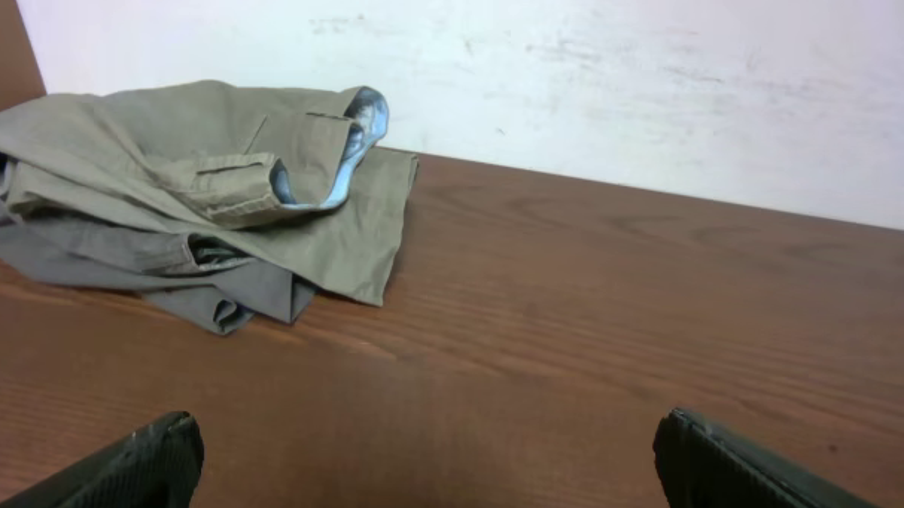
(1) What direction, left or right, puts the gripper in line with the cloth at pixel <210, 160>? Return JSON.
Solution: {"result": "left"}
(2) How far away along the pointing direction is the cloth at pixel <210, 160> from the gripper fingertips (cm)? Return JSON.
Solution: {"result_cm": 24.2}
